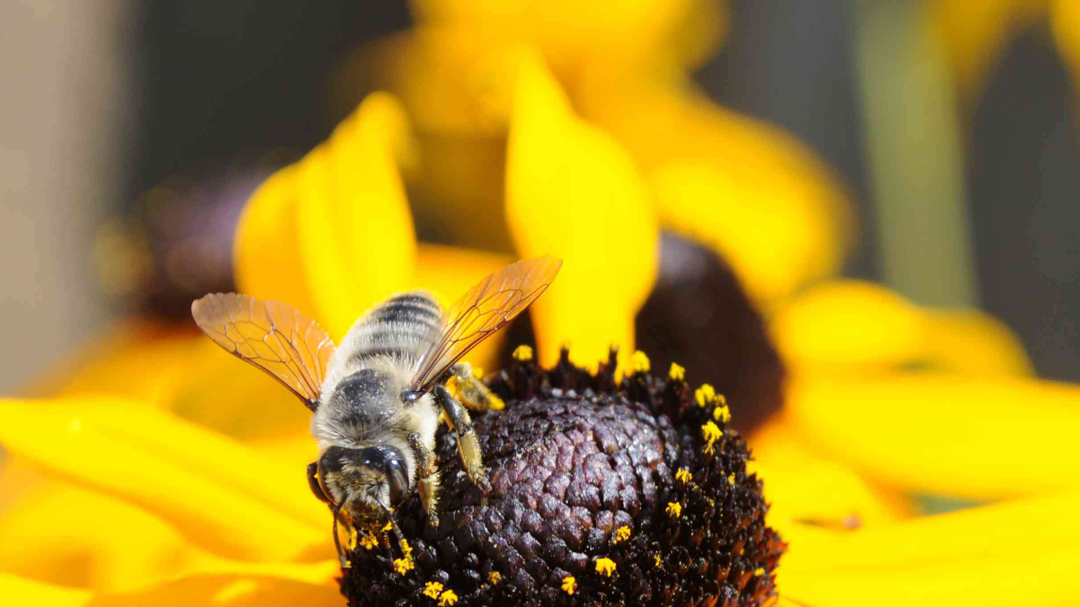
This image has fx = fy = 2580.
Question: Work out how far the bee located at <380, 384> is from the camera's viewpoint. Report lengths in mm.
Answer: Roughly 111 mm

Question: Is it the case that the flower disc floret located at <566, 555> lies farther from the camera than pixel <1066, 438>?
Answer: No

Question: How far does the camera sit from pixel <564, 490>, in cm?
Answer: Roughly 10.7 cm

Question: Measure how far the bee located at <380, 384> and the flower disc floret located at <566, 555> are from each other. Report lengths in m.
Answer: Roughly 0.012 m

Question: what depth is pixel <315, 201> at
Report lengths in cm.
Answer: Roughly 12.3 cm

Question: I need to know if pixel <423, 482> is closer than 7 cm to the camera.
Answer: No

